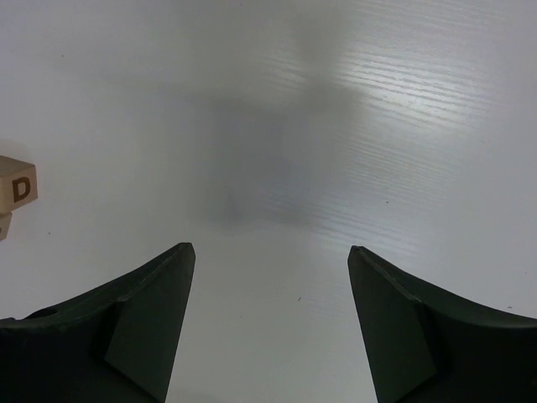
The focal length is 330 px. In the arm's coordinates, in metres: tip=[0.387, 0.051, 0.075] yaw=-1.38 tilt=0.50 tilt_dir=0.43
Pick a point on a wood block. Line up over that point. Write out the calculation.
Wood block: pixel (18, 174)
Spot straight below the gripper: (286, 189)
Offset right in the picture ≈ -0.195 m
Offset up in the picture ≈ 0.010 m
Picture right, in the arm's axes = (cos(yaw), sin(yaw)) = (cos(-1.38), sin(-1.38)) = (0.190, -0.982)
Picture up, in the arm's axes = (-sin(yaw), cos(yaw)) = (0.982, 0.190)
Move = offset right * picture right + offset up * picture up = -0.195 * (0.190, -0.982) + 0.010 * (0.982, 0.190) = (-0.027, 0.193) m
Target = tip + move = (0.387, 0.051) + (-0.027, 0.193) = (0.360, 0.244) m
Distance to move = sqrt((-0.027)^2 + 0.193^2) = 0.195 m
Lined up to begin with (within 0.02 m)? 0.195 >= 0.02, so no
